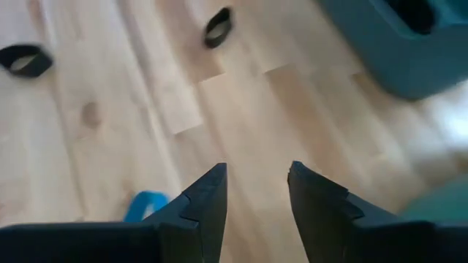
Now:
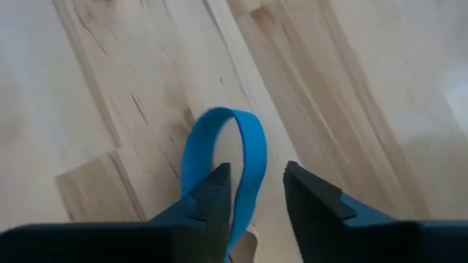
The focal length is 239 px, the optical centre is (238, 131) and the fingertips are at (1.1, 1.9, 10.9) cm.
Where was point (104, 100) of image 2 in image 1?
[81, 184]
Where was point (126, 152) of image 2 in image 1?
[90, 217]
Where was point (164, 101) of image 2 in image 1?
[118, 185]
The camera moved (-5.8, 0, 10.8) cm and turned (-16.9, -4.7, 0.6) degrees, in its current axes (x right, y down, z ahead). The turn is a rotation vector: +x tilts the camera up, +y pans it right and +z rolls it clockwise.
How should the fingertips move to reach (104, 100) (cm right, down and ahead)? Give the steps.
In image 1: (81, 184)
Lens distortion: small, but there's too little parallax to triangulate reliably
Estimated depth ≈ 13.7 cm
Right of the camera = (x − centre x) × depth ÷ focal length = (104 − 238) × 13.7 ÷ 239 = -7.7 cm
Down from the camera = (y − centre y) × depth ÷ focal length = (100 − 131) × 13.7 ÷ 239 = -1.8 cm
Offset = (right, down, depth) − fingertips = (-7.7, -1.8, 13.7) − (1.1, 1.9, 10.9) = (-8.8, -3.7, 2.8) cm
Between the fingers? no
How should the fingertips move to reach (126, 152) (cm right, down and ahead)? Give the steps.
In image 1: (90, 217)
Lens distortion: small, but there's too little parallax to triangulate reliably
Estimated depth ≈ 13.5 cm
Right of the camera = (x − centre x) × depth ÷ focal length = (126 − 238) × 13.5 ÷ 239 = -6.3 cm
Down from the camera = (y − centre y) × depth ÷ focal length = (152 − 131) × 13.5 ÷ 239 = 1.2 cm
Offset = (right, down, depth) − fingertips = (-6.3, 1.2, 13.5) − (1.1, 1.9, 10.9) = (-7.4, -0.7, 2.6) cm
Between the fingers? no
